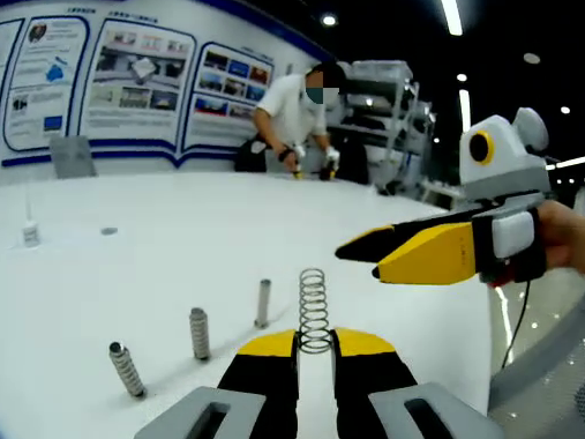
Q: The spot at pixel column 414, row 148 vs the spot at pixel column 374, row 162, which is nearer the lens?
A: spot at pixel column 374, row 162
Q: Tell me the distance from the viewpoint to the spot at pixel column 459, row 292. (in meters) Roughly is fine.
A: 0.4
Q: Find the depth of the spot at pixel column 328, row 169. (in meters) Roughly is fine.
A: 1.6
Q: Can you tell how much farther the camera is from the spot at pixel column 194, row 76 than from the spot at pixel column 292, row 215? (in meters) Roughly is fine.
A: 1.2
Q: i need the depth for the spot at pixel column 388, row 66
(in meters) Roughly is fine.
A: 2.0
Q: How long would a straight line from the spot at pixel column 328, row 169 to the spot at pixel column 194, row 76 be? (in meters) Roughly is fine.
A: 1.6
